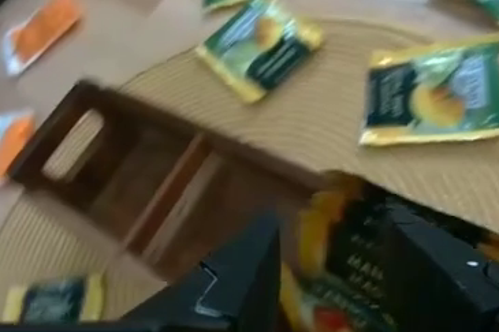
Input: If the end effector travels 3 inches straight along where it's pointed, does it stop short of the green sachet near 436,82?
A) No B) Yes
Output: B
